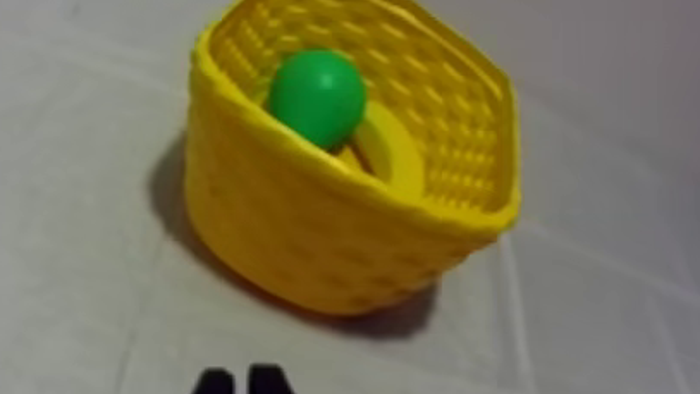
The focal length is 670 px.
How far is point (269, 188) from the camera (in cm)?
29.5
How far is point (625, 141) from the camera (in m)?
0.67
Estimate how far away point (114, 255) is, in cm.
33.5
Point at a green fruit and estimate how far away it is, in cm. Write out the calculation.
Pixel: (317, 97)
Edge pixels: (278, 66), (360, 120)
Size in pixels = sqrt((360 - 278)^2 + (120 - 66)^2) = 98 px
Real size: about 6.3 cm
Depth = focal length * real size / size in pixels = 670 * 6.3 / 98 = 43.1 cm
